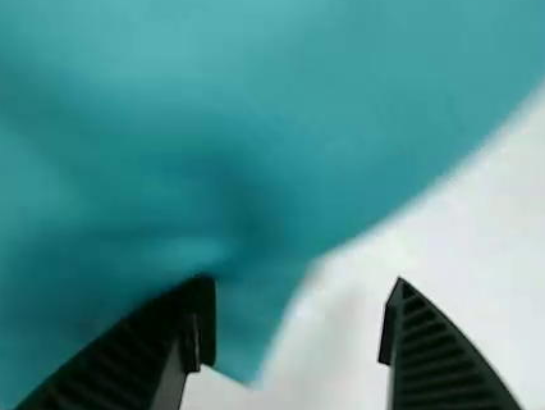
### How far away from the viewer does the point at (x=17, y=172) sit? Answer in cm. Leave out the unit.
11.7

### the depth at the point at (x=22, y=367)? Answer in cm. Leave out the unit.
14.1

### What distance separates the point at (x=149, y=65) from the point at (x=17, y=172)? Answer in cm. Leave out the unit.
3.5

### distance from the point at (x=306, y=141) to the point at (x=22, y=367)? Answer in cm. Leave out the unit.
8.9

### I want to know how far the point at (x=204, y=103) is from the camera. Answer in cm. Leave out the unit.
11.7

### Find the distance between the point at (x=149, y=65) and the camera. Answer in cm. Leave out the unit.
11.1

### At what distance from the camera does the point at (x=481, y=57) appear? Answer in cm. Leave out the unit.
12.2

### Say the depth of the point at (x=99, y=246). Answer in cm. Leave out the unit.
12.8

